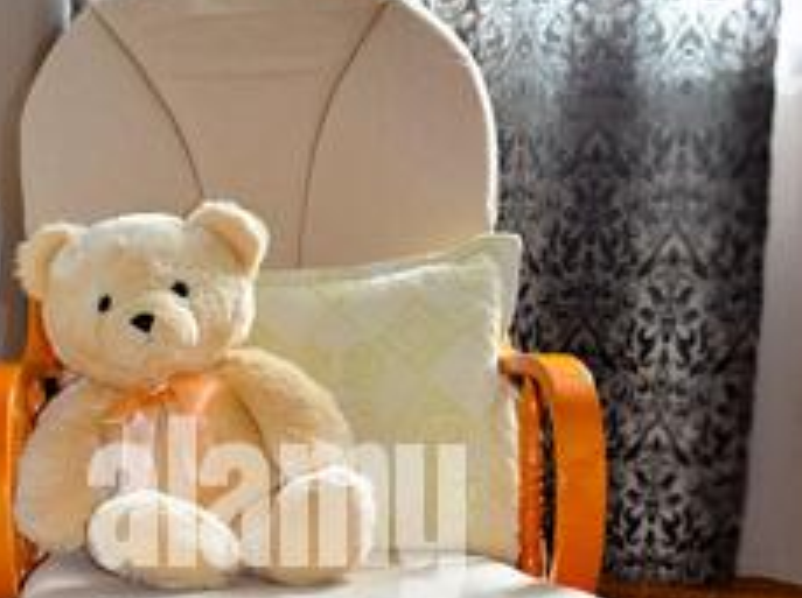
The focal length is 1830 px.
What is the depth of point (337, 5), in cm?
186.9
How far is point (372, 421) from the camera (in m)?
1.729
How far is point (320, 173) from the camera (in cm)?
189.3
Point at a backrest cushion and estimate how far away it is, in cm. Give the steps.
Position in the image: (267, 117)
Edge pixels: (29, 96), (492, 138)
Size in the image = √((492 - 29)² + (138 - 96)²) = 465 px
Real size ≈ 47.5 cm
Depth = focal length · real size / size in the image = 1830 · 47.5 / 465 = 186.9 cm
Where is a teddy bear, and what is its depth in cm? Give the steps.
Position in the image: (180, 414)
Edge pixels: (75, 225), (281, 582)
Size in the image = √((281 - 75)² + (582 - 225)²) = 412 px
Real size ≈ 37.2 cm
Depth = focal length · real size / size in the image = 1830 · 37.2 / 412 = 165.2 cm
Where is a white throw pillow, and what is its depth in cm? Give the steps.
Position in the image: (418, 372)
Edge pixels: (348, 267), (516, 557)
Size in the image = √((516 - 348)² + (557 - 267)²) = 335 px
Real size ≈ 31.8 cm
Depth = focal length · real size / size in the image = 1830 · 31.8 / 335 = 173.7 cm
